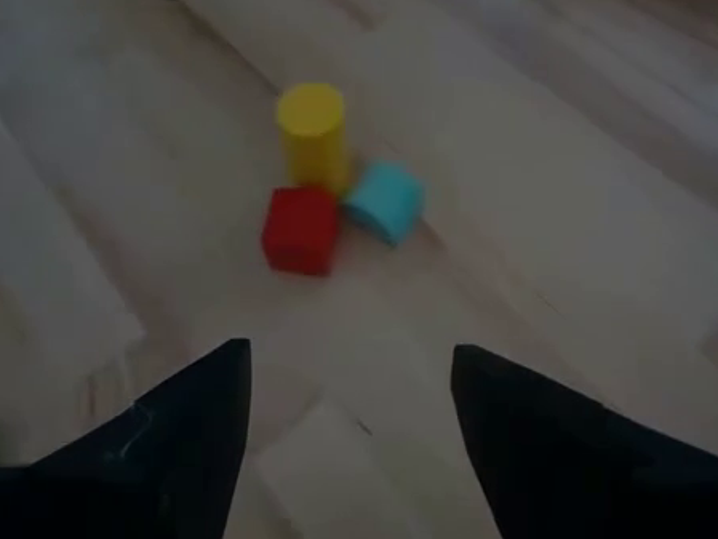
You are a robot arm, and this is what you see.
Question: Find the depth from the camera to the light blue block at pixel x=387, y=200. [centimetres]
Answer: approximately 25.3 centimetres

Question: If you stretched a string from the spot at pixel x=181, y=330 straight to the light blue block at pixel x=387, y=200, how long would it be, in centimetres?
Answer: approximately 11.7 centimetres

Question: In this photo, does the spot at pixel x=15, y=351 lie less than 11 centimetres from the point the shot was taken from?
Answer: no

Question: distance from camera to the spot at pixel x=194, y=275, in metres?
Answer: approximately 0.255 metres

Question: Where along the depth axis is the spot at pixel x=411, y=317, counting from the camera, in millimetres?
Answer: approximately 246 millimetres

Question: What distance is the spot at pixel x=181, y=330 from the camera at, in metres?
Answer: approximately 0.244 metres

